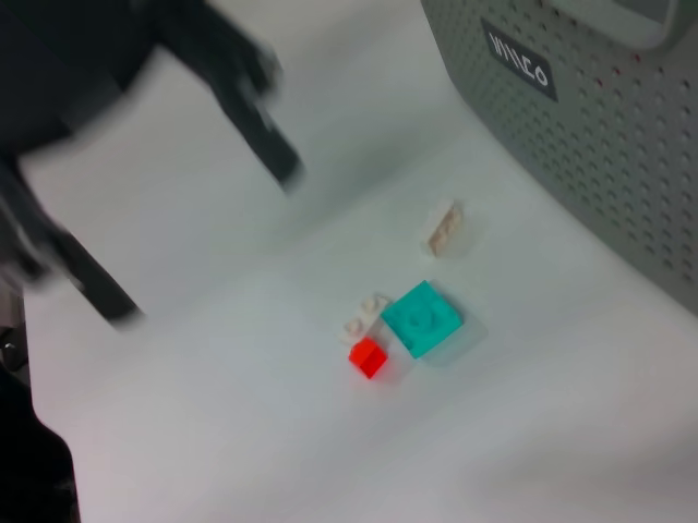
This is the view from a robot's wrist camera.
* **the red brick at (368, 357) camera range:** 34 cm
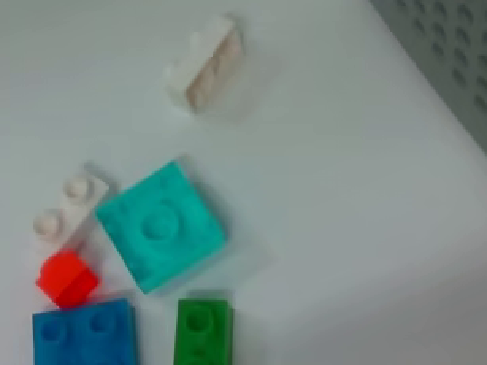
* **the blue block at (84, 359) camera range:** 29 cm
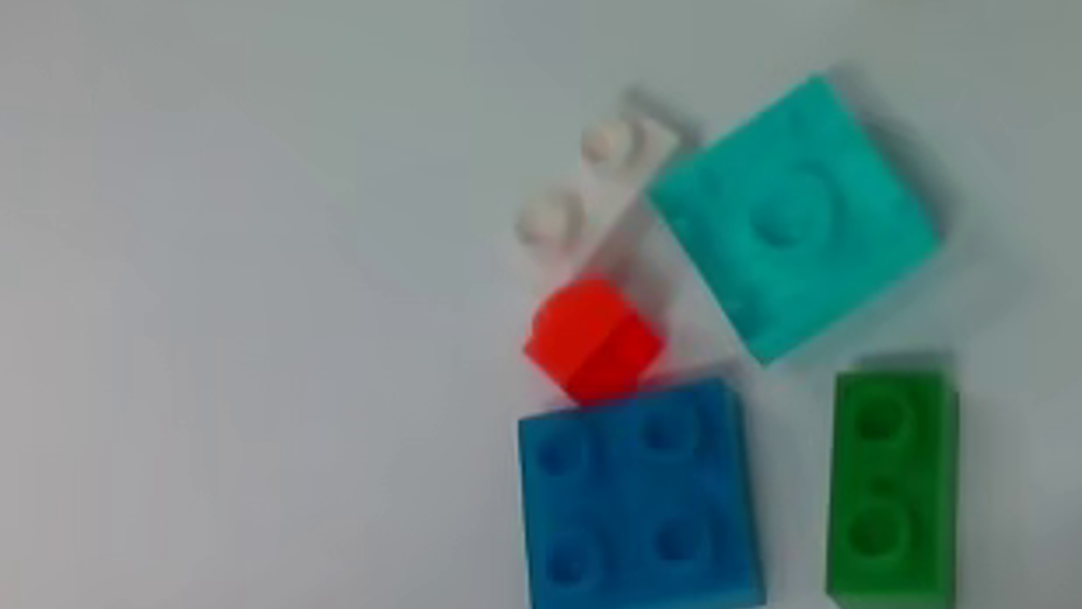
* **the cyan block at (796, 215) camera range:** 31 cm
